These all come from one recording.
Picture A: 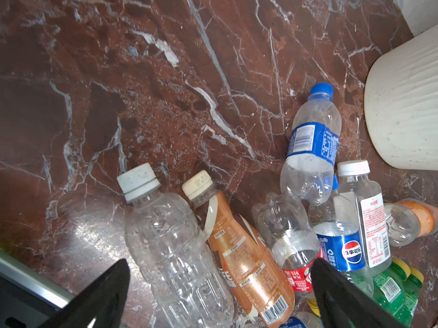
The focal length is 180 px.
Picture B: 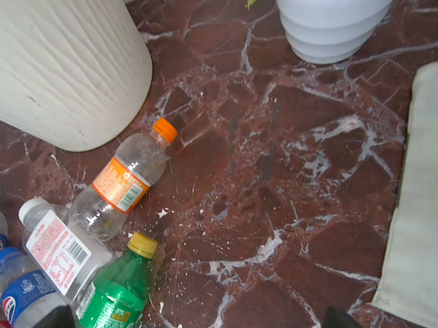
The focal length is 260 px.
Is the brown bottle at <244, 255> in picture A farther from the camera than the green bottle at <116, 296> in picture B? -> nope
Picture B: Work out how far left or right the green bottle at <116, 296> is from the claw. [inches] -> left: 2.9 inches
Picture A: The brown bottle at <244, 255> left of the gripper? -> nope
